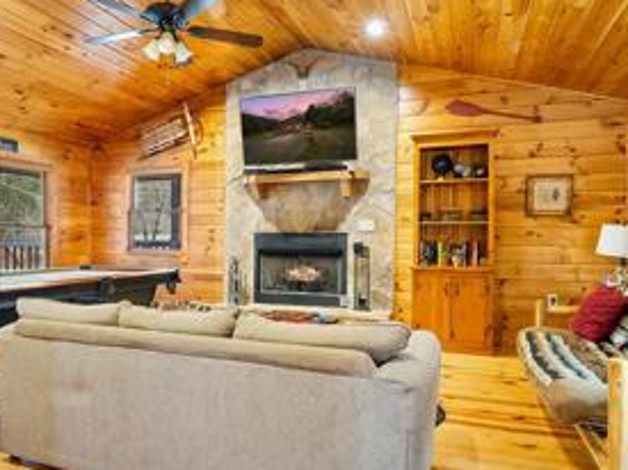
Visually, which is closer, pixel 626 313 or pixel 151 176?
pixel 626 313

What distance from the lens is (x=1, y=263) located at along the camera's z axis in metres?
5.86

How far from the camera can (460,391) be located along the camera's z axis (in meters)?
3.96

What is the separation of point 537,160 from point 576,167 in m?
0.35

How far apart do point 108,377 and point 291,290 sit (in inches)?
158

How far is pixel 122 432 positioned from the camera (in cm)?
224

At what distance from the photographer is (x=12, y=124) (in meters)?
5.81

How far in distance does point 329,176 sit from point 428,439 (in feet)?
13.2

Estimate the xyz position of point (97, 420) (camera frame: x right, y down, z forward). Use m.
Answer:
(-0.98, 0.84, 2.27)

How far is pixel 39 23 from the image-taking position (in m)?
4.30

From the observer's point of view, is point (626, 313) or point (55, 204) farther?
point (55, 204)

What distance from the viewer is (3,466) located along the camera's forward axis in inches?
95.7

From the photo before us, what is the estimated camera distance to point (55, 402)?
2.34 m

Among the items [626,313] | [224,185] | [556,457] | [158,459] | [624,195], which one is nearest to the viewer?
[158,459]

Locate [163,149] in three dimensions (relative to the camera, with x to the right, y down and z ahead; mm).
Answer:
(-2008, -1107, 6802)

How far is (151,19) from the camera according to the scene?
328 centimetres

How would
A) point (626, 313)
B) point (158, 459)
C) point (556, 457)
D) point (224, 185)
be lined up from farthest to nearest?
point (224, 185) → point (626, 313) → point (556, 457) → point (158, 459)

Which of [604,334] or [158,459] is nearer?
[158,459]

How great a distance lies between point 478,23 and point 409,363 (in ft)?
10.4

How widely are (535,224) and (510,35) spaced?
1.99m

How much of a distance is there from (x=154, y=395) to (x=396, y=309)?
4.00 m

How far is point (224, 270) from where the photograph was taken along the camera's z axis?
21.1ft

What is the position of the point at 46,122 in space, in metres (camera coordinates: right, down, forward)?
(-3.20, -1.33, 6.07)
